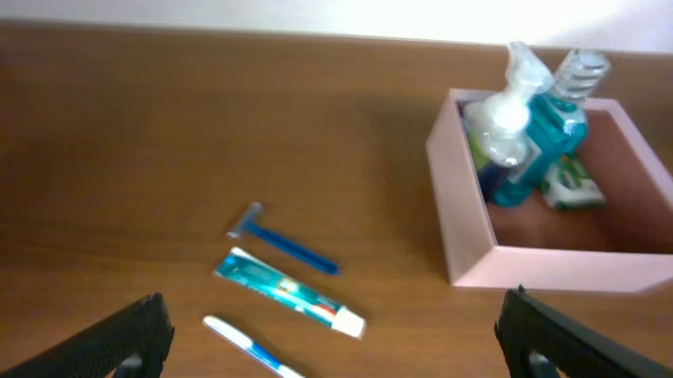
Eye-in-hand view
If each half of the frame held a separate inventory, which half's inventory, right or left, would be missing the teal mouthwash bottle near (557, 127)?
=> left
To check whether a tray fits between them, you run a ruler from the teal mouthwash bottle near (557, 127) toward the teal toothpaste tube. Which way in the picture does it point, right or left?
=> left
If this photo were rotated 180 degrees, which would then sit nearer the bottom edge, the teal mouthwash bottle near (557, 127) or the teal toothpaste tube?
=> the teal mouthwash bottle
